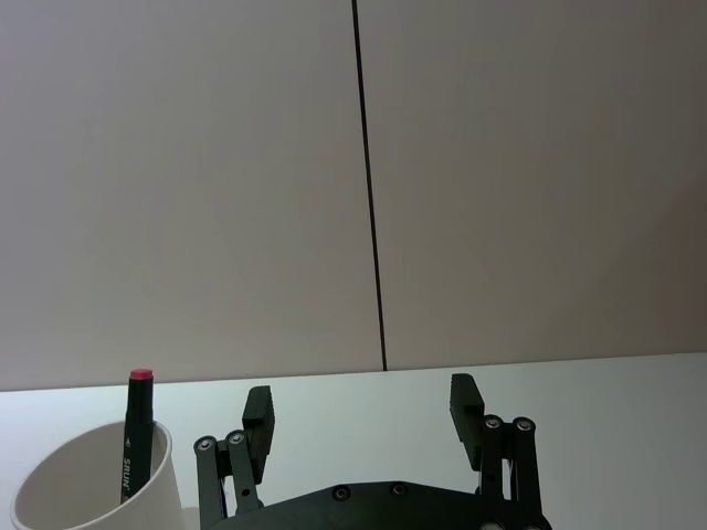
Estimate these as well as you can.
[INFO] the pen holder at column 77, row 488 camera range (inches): 11.7
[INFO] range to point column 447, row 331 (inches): 19.3
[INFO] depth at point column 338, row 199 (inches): 17.2
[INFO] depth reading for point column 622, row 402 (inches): 17.1
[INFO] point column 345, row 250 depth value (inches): 18.0
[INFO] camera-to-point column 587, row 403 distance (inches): 17.3
